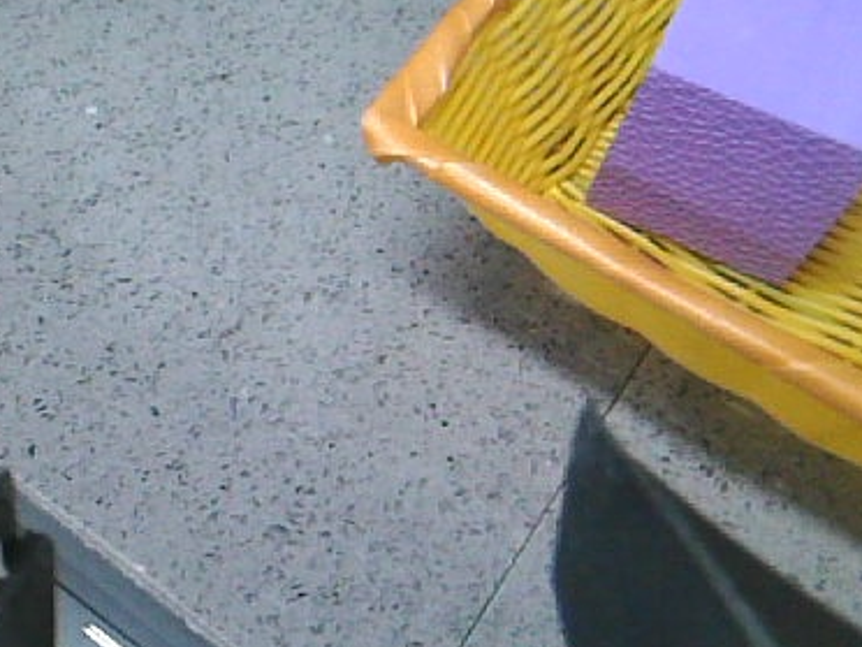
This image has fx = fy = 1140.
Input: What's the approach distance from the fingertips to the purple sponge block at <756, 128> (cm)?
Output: 18.2 cm.
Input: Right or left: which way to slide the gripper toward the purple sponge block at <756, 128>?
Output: Right.
